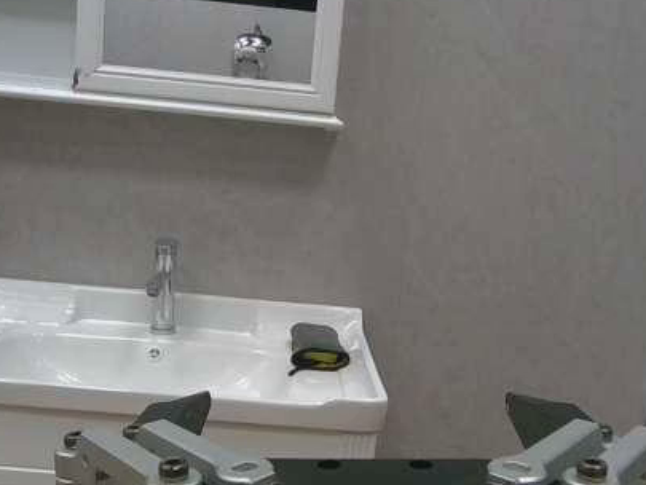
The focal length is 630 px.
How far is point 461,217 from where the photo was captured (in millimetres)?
1276

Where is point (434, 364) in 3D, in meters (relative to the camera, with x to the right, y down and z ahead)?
(0.240, 0.264, 1.325)

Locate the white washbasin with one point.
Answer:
(224, 394)

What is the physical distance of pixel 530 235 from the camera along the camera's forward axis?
129.4 centimetres

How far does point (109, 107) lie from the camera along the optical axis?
1.205m

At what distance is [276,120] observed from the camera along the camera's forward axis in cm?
112.9

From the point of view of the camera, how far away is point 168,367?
3.809 ft

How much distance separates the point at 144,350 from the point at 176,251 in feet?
0.645

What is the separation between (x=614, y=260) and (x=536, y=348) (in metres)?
0.252

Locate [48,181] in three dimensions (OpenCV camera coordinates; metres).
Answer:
(-0.545, -0.121, 1.225)

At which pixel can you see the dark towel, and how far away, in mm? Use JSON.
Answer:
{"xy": [319, 346], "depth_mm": 1090}

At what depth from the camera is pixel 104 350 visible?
3.792 feet

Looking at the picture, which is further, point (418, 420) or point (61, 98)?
point (418, 420)

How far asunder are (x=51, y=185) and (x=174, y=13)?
16.41 inches

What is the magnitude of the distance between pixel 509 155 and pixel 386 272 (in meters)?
0.344

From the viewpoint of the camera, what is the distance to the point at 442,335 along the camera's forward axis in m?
1.315

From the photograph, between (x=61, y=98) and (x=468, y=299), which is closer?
(x=61, y=98)

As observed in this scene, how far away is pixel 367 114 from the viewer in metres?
1.227

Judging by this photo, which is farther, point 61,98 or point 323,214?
point 323,214
